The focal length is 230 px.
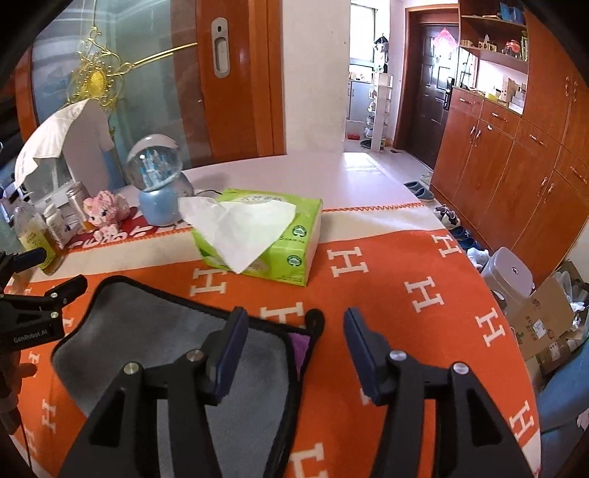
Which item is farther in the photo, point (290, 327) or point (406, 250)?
point (406, 250)

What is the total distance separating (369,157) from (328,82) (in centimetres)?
22.2

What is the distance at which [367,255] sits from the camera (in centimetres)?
28.7

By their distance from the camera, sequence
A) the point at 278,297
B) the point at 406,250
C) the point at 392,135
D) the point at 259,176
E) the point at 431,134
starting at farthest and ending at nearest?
1. the point at 392,135
2. the point at 431,134
3. the point at 259,176
4. the point at 406,250
5. the point at 278,297

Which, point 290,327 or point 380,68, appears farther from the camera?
point 380,68

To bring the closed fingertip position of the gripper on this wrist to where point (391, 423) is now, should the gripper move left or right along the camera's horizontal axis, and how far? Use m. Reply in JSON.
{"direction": "right", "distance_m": 0.026}

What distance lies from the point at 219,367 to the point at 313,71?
56.4 centimetres

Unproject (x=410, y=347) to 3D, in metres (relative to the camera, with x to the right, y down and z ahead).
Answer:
(0.120, 0.098, 0.196)

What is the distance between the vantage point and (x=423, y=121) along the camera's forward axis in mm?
2121

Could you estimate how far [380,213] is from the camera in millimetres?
349

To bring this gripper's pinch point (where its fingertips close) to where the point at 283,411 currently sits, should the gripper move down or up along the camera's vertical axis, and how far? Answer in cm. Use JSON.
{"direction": "down", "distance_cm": 9.1}

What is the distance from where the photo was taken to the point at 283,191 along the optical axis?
0.405 metres

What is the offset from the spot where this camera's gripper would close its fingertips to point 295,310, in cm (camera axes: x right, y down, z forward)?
(-0.1, 2.5, 10.5)

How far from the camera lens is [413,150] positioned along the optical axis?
2508mm

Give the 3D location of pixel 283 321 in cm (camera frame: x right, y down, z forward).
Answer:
(-1.2, 7.1, 22.5)

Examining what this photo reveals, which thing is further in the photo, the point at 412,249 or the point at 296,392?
the point at 412,249

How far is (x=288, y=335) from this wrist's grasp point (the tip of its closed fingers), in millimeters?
76

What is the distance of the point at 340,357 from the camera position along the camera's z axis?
0.196m

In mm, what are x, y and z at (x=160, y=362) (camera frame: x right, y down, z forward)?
(-135, 110, 177)

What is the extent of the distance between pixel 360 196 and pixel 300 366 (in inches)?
12.24

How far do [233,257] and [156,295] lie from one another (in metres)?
0.128

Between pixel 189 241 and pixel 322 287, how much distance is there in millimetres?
207

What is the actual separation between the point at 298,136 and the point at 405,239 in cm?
37.8

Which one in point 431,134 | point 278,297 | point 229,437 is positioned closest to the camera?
point 229,437

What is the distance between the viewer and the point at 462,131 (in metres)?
1.195

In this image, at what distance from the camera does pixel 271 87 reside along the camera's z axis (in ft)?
1.339

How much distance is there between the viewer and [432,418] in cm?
14.0
